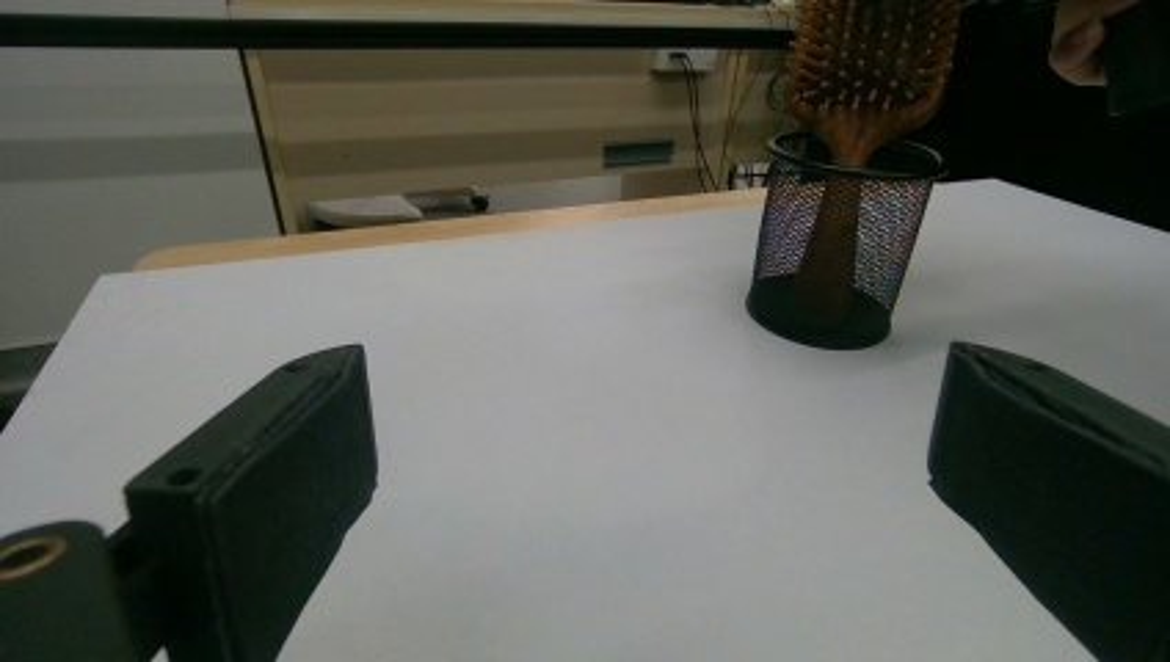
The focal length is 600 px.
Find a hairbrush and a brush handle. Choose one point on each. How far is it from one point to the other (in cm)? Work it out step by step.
Hairbrush: at (870, 53), depth ≈ 31.2 cm
Brush handle: at (823, 296), depth ≈ 31.4 cm
Offset in the image plane ≈ 13.0 cm
Depth offset = 31.4 - 31.2 = 0.2 cm
Straight-line distance = sqrt(offset in the image plane^2 + depth offset^2) = sqrt(13.0^2 + 0.2^2) = 13.0 cm
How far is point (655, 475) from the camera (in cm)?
23.4
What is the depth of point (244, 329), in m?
0.316
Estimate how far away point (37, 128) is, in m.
1.067
